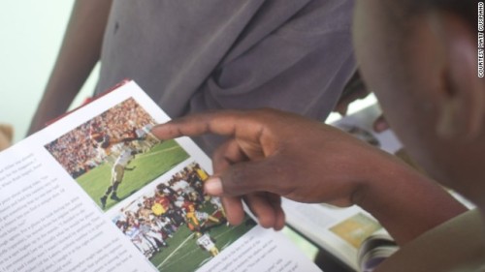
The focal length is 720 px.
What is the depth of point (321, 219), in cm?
74.3
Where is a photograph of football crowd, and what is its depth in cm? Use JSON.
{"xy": [178, 223], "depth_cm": 52.4}
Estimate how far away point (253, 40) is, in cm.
56.2
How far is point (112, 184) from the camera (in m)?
0.525
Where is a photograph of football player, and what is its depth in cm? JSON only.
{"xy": [115, 153], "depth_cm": 53.6}
